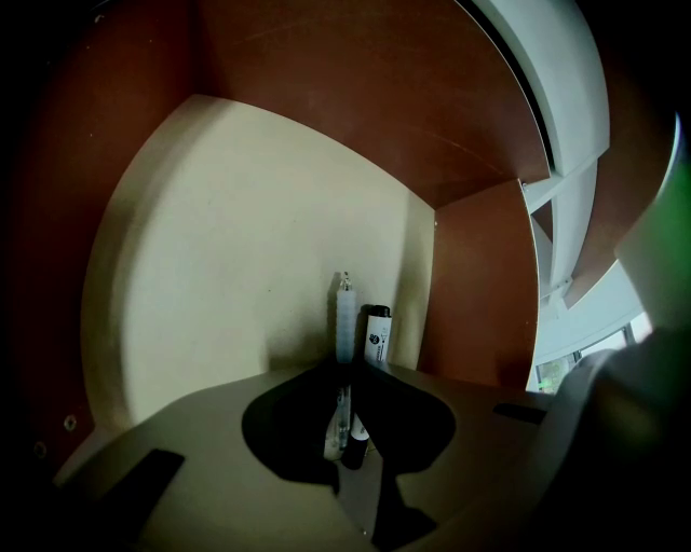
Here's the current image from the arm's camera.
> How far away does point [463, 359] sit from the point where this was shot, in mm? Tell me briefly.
Close to 104 millimeters.
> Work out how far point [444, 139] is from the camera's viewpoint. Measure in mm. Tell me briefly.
Depth: 81 millimeters.
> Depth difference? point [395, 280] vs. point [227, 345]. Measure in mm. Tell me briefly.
Point [395, 280] is 54 millimeters farther back.
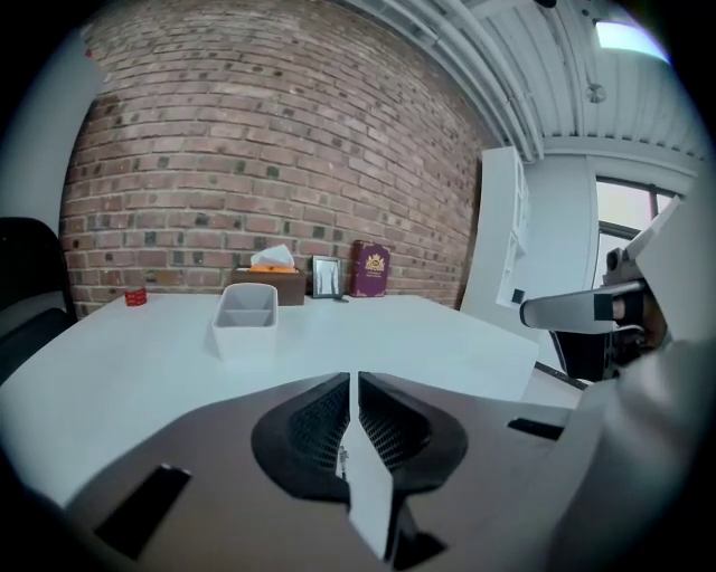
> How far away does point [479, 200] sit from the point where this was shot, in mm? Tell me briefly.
Close to 1136 millimeters.
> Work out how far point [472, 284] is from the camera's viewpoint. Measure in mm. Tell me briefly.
Depth: 1113 millimeters.
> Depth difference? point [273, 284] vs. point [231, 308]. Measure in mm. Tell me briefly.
Point [273, 284] is 176 millimeters farther back.
